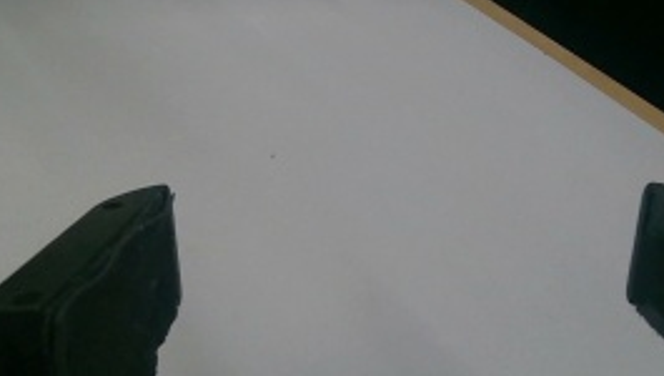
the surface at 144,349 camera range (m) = 0.08
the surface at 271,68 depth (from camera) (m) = 0.31
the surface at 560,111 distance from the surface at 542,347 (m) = 0.21
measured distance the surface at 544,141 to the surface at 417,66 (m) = 0.10
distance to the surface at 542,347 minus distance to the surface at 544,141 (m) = -0.12
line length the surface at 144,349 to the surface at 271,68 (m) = 0.25
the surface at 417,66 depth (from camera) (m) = 0.37
